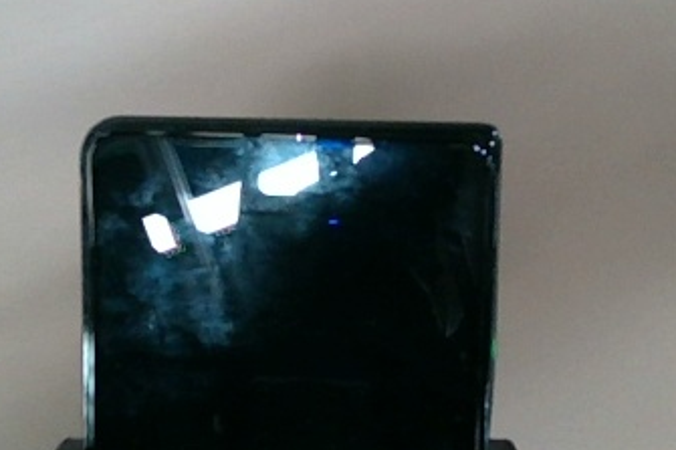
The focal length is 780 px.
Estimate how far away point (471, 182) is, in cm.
12.9
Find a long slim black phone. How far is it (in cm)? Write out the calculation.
Location: (291, 275)
Edge pixels: (87, 383), (489, 383)
Apparent size = 489 - 87 = 402 px
Real size ≈ 6.9 cm
Depth = focal length × real size / apparent size = 780 × 6.9 / 402 = 13.4 cm
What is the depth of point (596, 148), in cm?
35.3
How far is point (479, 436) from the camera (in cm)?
13.3
